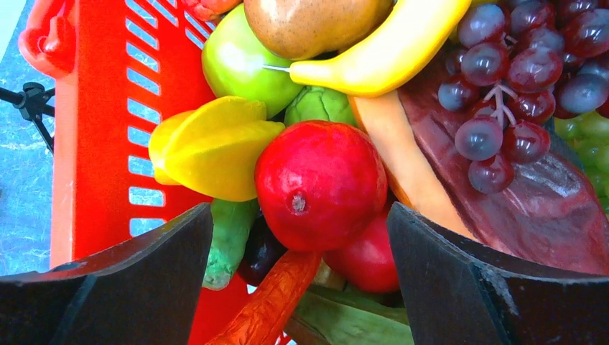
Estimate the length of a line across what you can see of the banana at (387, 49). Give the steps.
Physical size ≈ 3.1 cm
Endpoints: (375, 29), (406, 81)
Size in pixels = √((406 - 375)² + (81 - 29)²) = 61 px
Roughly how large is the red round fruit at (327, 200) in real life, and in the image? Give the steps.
Physical size ≈ 6.7 cm
Endpoints: (294, 124), (346, 243)
Size in pixels = √((346 - 294)² + (243 - 124)²) = 130 px
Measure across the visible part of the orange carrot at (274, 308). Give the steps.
Physical size ≈ 2.3 cm
Endpoints: (255, 291), (287, 319)
Size in pixels = √((287 - 255)² + (319 - 291)²) = 43 px
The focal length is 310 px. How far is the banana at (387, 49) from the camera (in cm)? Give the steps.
Depth = focal length × physical size / size in pixels = 310 × 3.1 / 61 = 15.8 cm
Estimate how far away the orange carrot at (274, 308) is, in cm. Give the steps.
Depth = focal length × physical size / size in pixels = 310 × 2.3 / 43 = 16.6 cm
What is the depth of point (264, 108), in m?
0.192
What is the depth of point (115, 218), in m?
0.139
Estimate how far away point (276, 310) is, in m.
0.161
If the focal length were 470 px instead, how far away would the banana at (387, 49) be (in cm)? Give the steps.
Depth = focal length × physical size / size in pixels = 470 × 3.1 / 61 = 23.9 cm
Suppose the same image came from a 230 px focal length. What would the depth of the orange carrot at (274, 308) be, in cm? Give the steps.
Depth = focal length × physical size / size in pixels = 230 × 2.3 / 43 = 12.3 cm
